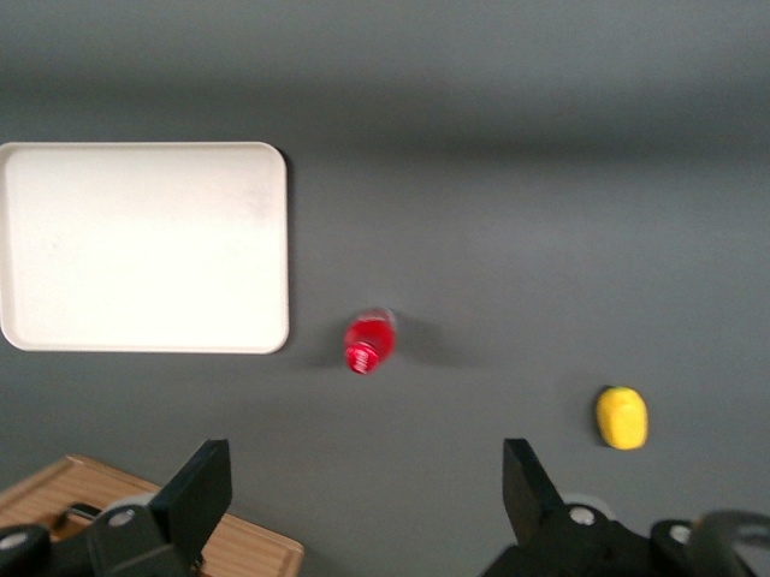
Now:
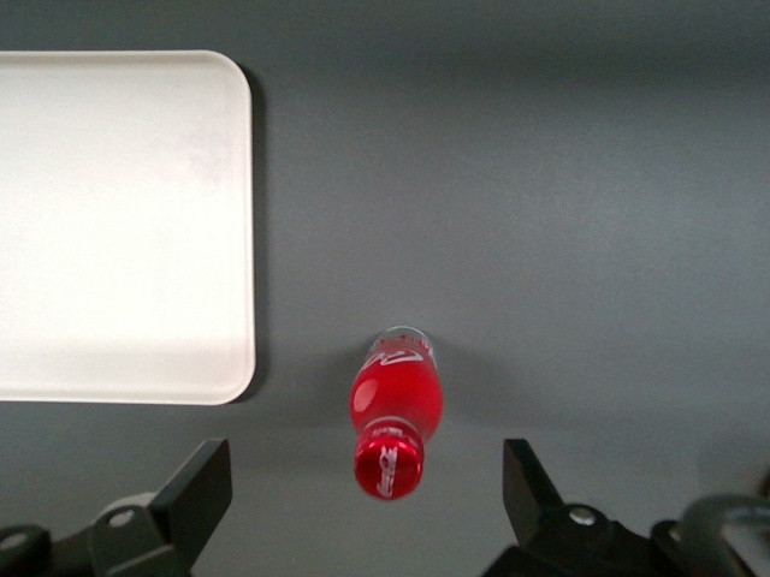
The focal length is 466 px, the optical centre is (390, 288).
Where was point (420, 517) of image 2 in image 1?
[387, 424]
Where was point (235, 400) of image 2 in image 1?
[273, 351]
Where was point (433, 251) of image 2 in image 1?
[395, 261]
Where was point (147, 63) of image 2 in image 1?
[223, 147]
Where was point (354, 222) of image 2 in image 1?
[347, 244]
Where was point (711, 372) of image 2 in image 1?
[562, 335]
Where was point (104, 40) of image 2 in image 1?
[197, 133]
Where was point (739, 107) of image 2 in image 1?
[575, 177]
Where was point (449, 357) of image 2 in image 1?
[404, 325]
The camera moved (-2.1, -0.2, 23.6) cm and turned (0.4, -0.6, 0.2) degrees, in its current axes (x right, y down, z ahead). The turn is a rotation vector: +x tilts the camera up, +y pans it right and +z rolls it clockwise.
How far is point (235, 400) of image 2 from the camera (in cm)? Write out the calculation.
In image 1: (273, 351)
Lens distortion: small
Corrected for the turn = (273, 351) rotated by (-0.4, 0.6, -0.2) degrees = (278, 355)
Parallax in y = 355 - 400 = -45 px
Pixels from centre = 355 - 288 = 67 px
Depth = (focal length · move down - pixels from centre · move ahead) / parallax = (466 · (-0.2) - 67 · 23.6) / (-45) = (-93.2 - 1581.2) / (-45) = -1674.4 / (-45) = 37.2 cm
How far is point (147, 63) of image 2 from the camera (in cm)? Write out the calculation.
In image 1: (223, 147)
Lens distortion: small
Corrected for the turn = (223, 147) rotated by (-0.4, 0.6, -0.2) degrees = (228, 152)
Parallax in y = 152 - 63 = 89 px
Pixels from centre = 152 - 288 = -136 px
Depth = (focal length · move down - pixels from centre · move ahead) / parallax = (466 · (-0.2) - (-136) · 23.6) / 89 = (-93.2 - (-3209.6)) / 89 = 3116.4 / 89 = 35.0 cm
